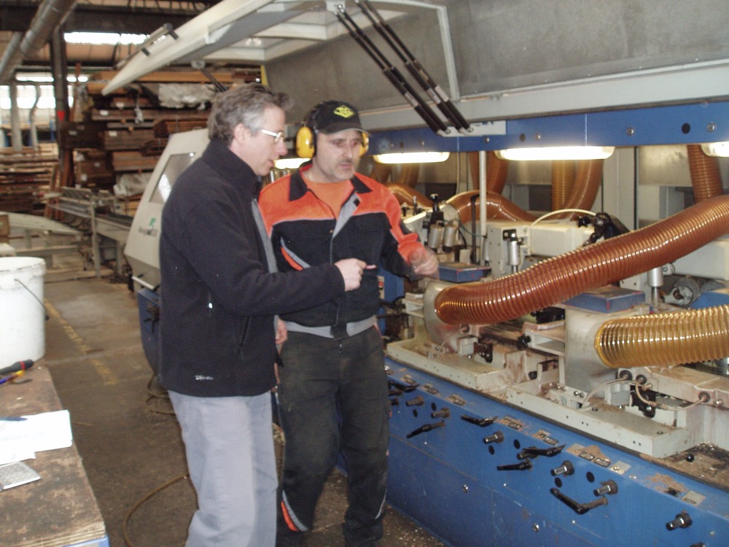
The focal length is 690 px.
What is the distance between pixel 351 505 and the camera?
2.50m

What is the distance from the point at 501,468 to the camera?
220cm

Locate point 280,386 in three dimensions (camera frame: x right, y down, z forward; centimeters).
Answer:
(-29, 39, 236)

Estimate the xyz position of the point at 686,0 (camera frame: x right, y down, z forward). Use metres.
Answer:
(0.76, -0.65, 1.64)

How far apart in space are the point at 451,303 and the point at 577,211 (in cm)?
63

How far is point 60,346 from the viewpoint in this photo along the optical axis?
595 centimetres

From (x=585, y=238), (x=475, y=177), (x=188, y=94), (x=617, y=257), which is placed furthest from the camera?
(x=188, y=94)

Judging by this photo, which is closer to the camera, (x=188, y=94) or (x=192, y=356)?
(x=192, y=356)

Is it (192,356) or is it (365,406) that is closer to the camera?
(192,356)

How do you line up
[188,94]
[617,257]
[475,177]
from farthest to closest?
1. [188,94]
2. [475,177]
3. [617,257]

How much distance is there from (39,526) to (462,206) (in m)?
2.57

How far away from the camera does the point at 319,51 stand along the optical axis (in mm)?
3221

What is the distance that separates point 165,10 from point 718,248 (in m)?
9.56

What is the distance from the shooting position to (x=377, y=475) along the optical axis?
2.44 meters

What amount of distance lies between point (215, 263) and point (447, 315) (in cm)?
116

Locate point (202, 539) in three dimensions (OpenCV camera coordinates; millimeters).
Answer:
(-416, 681, 1769)

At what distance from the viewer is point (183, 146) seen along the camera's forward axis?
4.84 meters

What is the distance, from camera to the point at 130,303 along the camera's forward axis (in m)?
7.38

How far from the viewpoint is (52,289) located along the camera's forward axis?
27.6ft

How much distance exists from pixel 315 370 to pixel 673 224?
3.97 ft

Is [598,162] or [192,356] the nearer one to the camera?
[192,356]

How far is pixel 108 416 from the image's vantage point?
14.1 ft

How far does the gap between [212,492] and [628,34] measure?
63.3 inches
